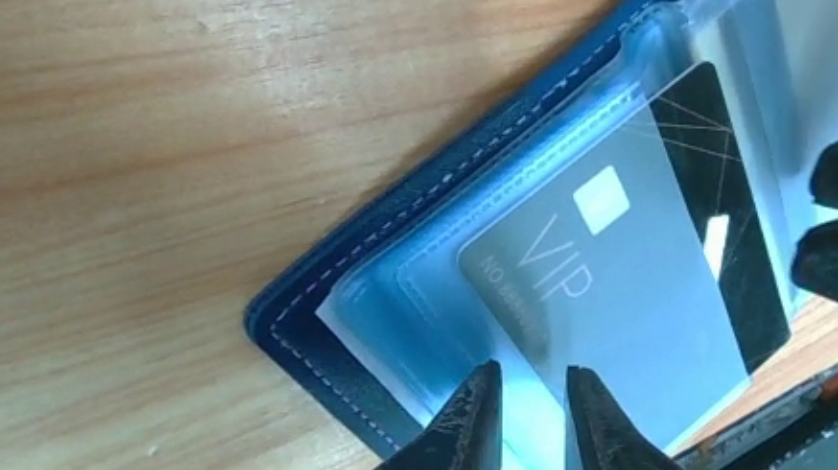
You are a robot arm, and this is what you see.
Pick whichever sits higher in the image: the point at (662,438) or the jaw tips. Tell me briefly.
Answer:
The jaw tips are higher in the image.
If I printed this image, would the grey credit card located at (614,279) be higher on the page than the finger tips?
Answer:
Yes.
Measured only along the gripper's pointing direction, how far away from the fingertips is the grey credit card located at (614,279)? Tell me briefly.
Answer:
1.8 centimetres from the fingertips.
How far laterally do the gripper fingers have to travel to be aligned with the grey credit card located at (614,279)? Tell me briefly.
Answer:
Looks like 1.5 centimetres to the right.
